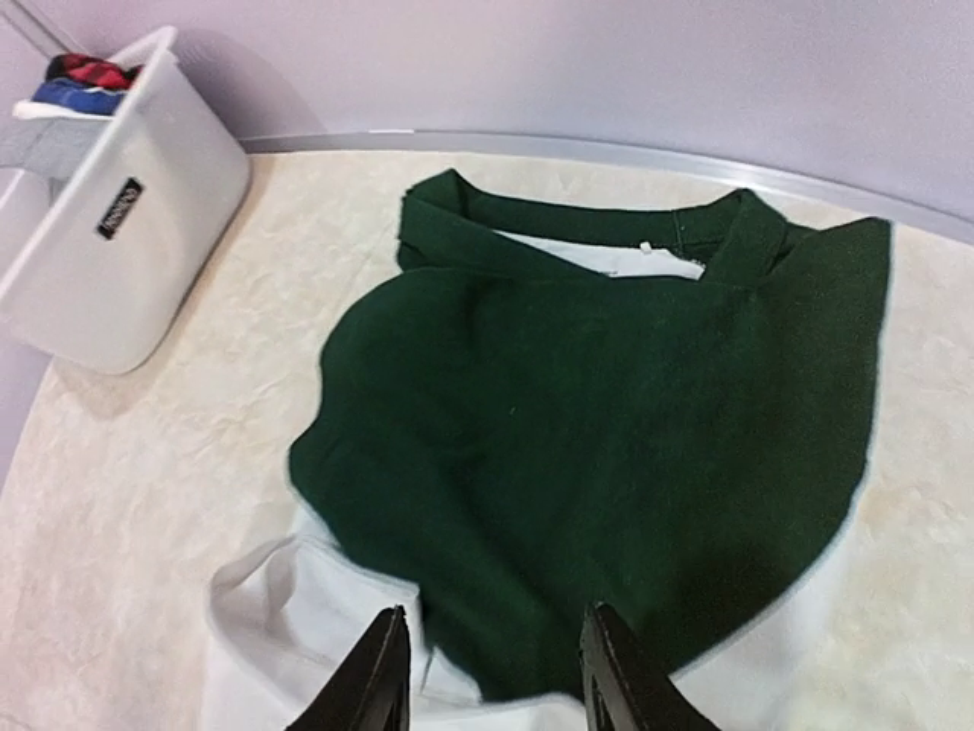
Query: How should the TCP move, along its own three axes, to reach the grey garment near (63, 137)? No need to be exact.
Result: Left by 33 cm, up by 13 cm and forward by 26 cm.
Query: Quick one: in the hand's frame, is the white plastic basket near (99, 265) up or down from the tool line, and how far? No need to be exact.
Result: Up by 3 cm.
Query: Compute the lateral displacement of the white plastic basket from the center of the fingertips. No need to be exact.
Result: Left by 27 cm.
